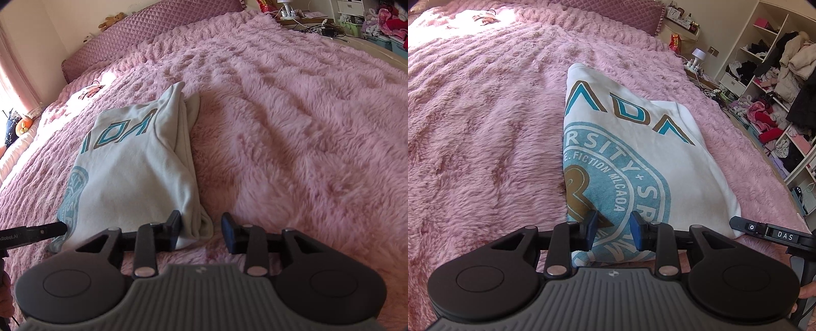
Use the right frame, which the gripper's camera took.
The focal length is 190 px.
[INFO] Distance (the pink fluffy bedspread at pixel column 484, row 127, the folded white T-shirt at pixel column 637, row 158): 7 inches
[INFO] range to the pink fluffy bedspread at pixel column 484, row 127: 7 inches
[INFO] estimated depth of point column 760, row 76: 60 inches
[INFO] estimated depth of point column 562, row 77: 13 inches
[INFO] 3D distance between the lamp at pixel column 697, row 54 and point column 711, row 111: 36 inches
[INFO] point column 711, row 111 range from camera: 23 inches
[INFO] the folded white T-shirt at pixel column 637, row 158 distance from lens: 8 inches
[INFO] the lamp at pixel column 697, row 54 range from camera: 45 inches
